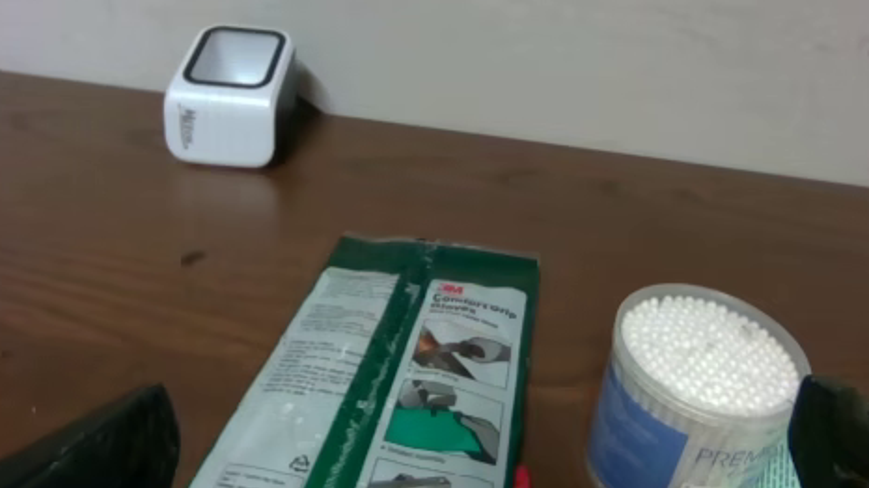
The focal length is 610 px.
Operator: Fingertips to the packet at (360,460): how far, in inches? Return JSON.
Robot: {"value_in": 7.3}
